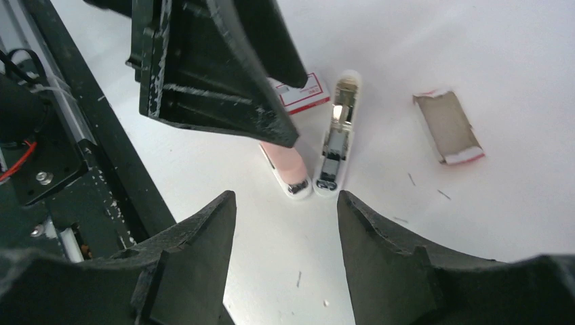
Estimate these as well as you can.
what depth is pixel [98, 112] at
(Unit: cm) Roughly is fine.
34

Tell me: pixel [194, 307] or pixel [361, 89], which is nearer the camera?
pixel [194, 307]

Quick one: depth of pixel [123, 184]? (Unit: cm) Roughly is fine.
30

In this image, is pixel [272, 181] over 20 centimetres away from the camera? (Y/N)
Y

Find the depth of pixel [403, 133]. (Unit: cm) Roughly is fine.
29

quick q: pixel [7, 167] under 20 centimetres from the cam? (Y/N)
N

